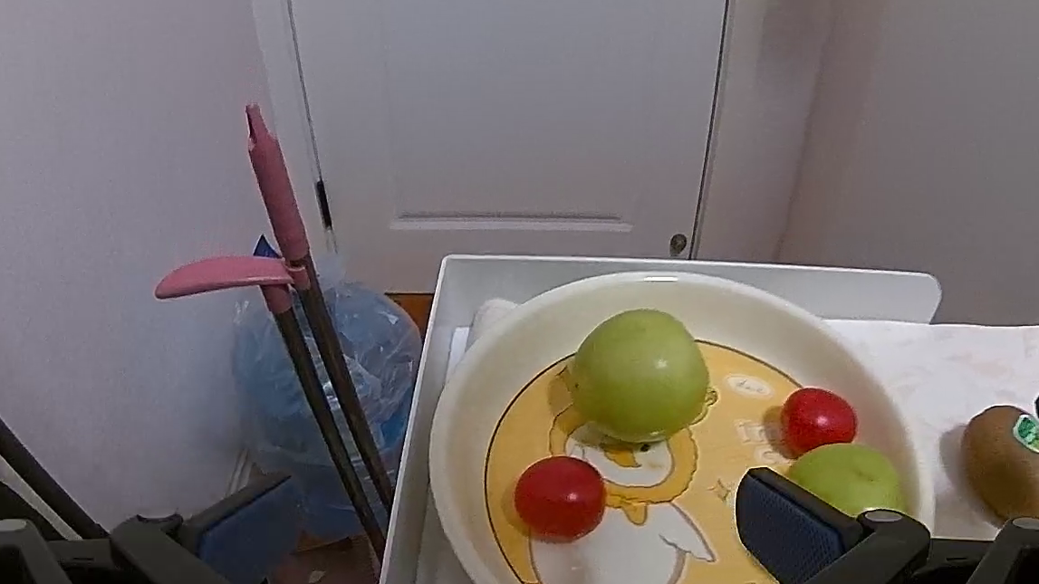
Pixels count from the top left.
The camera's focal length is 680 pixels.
Do you know how wide the red tomato seen at (561, 494) is? No need to be exact.
33 mm

Estimate, in the real 3D scene, the distance from the plate seen at (661, 580) to the kiwi seen at (1014, 462). No need to be exact.
169 mm

What's the camera's distance to the kiwi seen at (1014, 462)? No need to be exact.
236 mm

Quick one: depth of the red tomato seen at (561, 494)? No need to be exact.
237 mm

